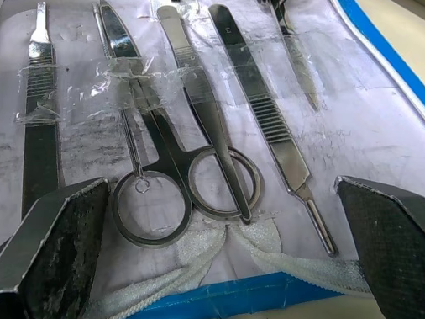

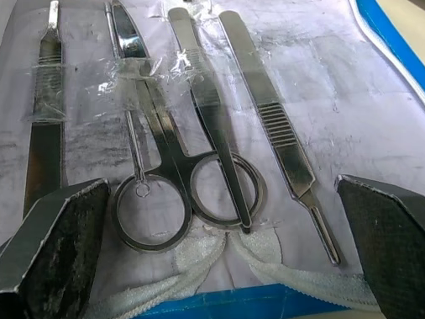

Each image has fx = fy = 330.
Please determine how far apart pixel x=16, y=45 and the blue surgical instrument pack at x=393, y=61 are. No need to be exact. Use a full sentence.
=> In the real scene, pixel x=16, y=45 and the blue surgical instrument pack at x=393, y=61 are separated by 15 cm, point to point.
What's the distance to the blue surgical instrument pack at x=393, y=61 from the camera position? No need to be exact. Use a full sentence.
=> By my estimate, the blue surgical instrument pack at x=393, y=61 is 14 cm from the camera.
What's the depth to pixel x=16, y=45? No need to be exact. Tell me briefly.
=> Pixel x=16, y=45 lies at roughly 13 cm from the camera.
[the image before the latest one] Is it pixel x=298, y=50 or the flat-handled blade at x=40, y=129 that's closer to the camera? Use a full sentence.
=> Measured from the camera, the closer of pixel x=298, y=50 and the flat-handled blade at x=40, y=129 is the flat-handled blade at x=40, y=129.
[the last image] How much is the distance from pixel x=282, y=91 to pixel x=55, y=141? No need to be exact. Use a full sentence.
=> A string stretched from pixel x=282, y=91 to pixel x=55, y=141 would measure 8 cm.
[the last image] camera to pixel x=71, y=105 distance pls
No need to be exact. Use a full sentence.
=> The estimated depth of pixel x=71, y=105 from the camera is 12 cm.
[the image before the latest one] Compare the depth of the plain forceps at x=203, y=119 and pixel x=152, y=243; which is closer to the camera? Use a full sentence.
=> Measured from the camera, the closer of the plain forceps at x=203, y=119 and pixel x=152, y=243 is pixel x=152, y=243.
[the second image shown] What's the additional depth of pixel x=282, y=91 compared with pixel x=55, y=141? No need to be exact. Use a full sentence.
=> The additional distance from the camera to pixel x=282, y=91, beyond pixel x=55, y=141, is 2 cm.
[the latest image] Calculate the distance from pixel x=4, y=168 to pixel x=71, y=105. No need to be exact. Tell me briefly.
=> The distance of pixel x=4, y=168 from pixel x=71, y=105 is about 3 cm.
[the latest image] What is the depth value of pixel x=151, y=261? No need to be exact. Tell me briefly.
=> Looking through the camera, pixel x=151, y=261 is about 9 cm away.
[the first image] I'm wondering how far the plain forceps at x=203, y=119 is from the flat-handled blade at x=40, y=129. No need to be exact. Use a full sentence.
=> In the real scene, the flat-handled blade at x=40, y=129 and the plain forceps at x=203, y=119 are separated by 6 cm, point to point.
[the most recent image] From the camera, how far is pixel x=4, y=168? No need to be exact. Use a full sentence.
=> By my estimate, pixel x=4, y=168 is 10 cm from the camera.
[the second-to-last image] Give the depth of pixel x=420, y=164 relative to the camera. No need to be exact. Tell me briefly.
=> Measured from the camera, pixel x=420, y=164 is 12 cm away.
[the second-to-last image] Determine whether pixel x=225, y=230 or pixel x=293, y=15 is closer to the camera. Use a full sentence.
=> Of pixel x=225, y=230 and pixel x=293, y=15, the lower depth value goes to pixel x=225, y=230.
